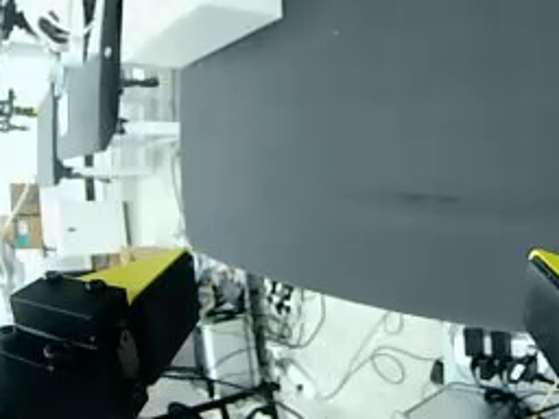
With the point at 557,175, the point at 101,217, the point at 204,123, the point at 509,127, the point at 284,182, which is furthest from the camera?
the point at 101,217

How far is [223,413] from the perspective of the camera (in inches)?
98.39

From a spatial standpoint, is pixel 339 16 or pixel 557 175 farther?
pixel 339 16

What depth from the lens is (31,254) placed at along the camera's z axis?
12.946 ft

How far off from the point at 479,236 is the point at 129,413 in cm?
41.1

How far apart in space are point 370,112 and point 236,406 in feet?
7.852

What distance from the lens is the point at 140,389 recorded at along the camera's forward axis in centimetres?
9.8

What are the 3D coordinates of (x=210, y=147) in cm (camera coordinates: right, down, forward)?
(-13.2, -11.5, 87.3)

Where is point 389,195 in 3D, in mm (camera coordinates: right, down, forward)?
(126, -15, 522)

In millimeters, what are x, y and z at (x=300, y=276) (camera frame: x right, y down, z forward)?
(28, 99, 684)

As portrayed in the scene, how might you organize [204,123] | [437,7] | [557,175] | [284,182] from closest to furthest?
[557,175] < [437,7] < [284,182] < [204,123]

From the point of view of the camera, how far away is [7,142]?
3939 millimetres

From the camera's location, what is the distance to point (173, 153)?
3.055m

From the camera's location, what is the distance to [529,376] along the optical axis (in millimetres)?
1025

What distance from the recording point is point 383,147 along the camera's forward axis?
0.522 meters

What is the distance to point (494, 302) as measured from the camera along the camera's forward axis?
1.401 feet

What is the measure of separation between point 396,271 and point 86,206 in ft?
12.234

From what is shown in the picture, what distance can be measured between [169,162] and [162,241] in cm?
60.8

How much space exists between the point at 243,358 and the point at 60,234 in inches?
89.47

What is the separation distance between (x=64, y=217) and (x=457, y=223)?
3.806 meters

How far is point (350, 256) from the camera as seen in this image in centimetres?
59.1

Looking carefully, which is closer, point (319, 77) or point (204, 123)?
point (319, 77)
